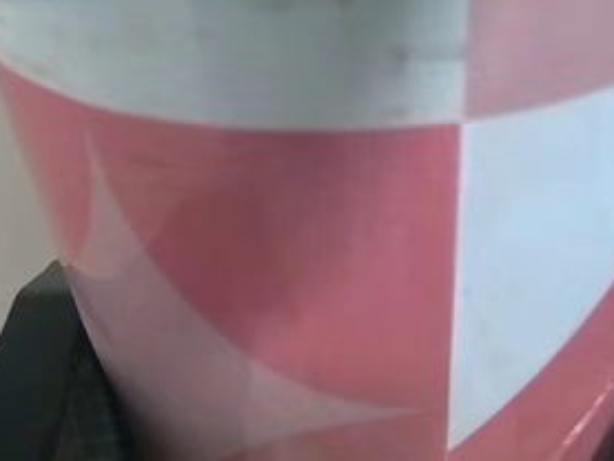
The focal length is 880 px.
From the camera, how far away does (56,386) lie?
0.210 feet

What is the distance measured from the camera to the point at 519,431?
0.196 ft

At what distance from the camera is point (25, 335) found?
0.225ft

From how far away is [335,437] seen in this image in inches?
2.28

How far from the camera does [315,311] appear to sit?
0.174 ft

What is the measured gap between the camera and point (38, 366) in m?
0.066

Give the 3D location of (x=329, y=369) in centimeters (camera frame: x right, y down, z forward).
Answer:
(0.1, 0.9, 5.5)

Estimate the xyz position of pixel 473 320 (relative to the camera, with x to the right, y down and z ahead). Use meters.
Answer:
(0.010, 0.005, 0.053)

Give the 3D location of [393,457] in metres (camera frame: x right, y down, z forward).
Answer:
(0.006, 0.015, 0.059)

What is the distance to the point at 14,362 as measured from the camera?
0.217 ft

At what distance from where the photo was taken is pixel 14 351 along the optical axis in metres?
0.067

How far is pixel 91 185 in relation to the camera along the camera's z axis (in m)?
0.055
